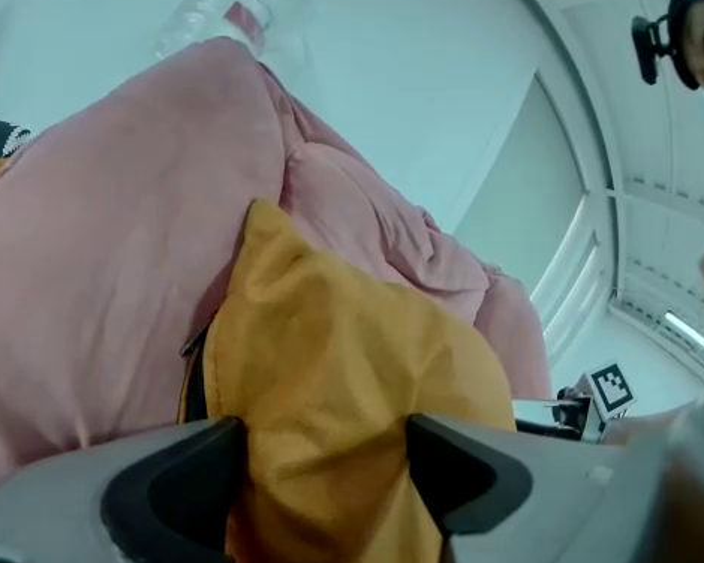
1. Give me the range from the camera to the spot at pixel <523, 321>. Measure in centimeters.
The spot at pixel <523, 321> sits about 36.7 cm away.
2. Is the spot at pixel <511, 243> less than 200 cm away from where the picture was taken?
yes
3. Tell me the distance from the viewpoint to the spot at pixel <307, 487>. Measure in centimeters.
About 6.6 cm from the camera.
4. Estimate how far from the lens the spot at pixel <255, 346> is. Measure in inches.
3.4 in, roughly.
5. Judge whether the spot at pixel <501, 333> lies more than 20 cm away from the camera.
yes
